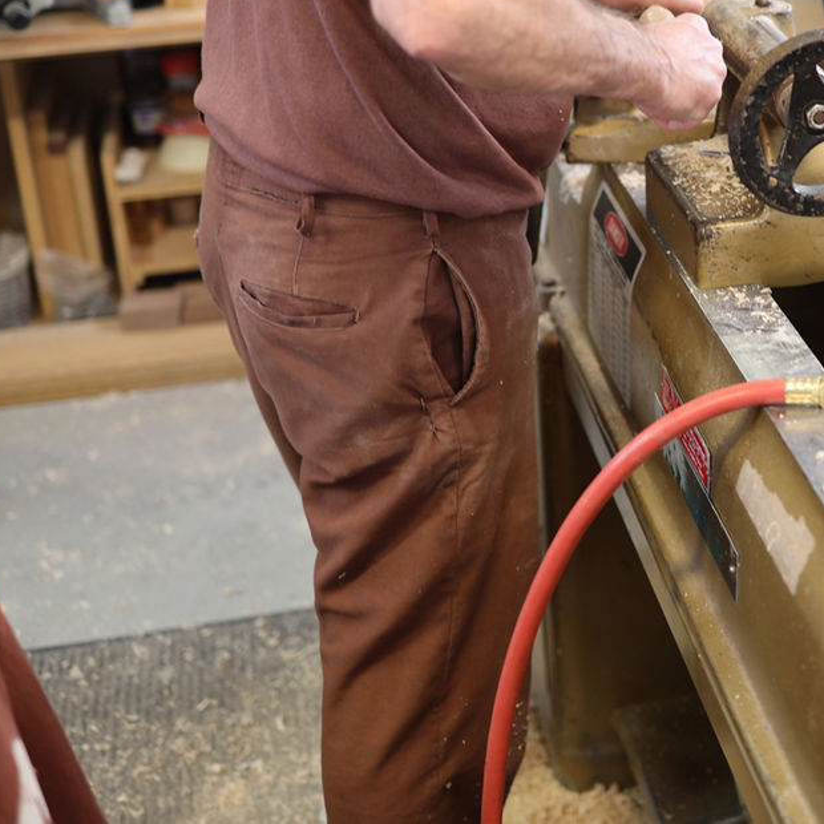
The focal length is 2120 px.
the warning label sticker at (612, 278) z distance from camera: 1.74 metres
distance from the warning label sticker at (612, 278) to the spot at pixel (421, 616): 0.31 metres
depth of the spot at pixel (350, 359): 1.61 metres
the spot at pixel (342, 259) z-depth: 1.59 metres
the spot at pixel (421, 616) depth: 1.69 metres
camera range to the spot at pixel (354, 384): 1.62 metres
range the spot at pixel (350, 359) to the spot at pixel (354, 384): 0.02 metres
